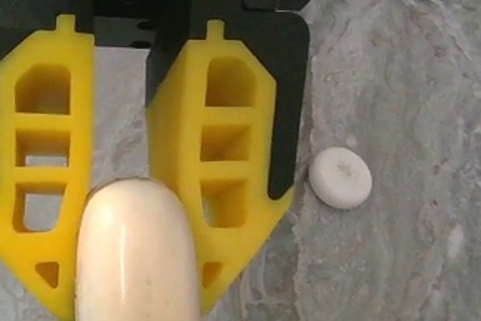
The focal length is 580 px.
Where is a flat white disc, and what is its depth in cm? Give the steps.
Pixel: (339, 176)
Edges: (308, 178), (372, 178)
Apparent span = 372 - 308 = 64 px
Actual span ~ 5.0 cm
Distance from the camera = focal length * actual span / apparent span = 580 * 5.0 / 64 = 45.3 cm
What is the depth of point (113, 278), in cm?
10.4
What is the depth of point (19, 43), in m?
0.109
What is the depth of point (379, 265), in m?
0.433
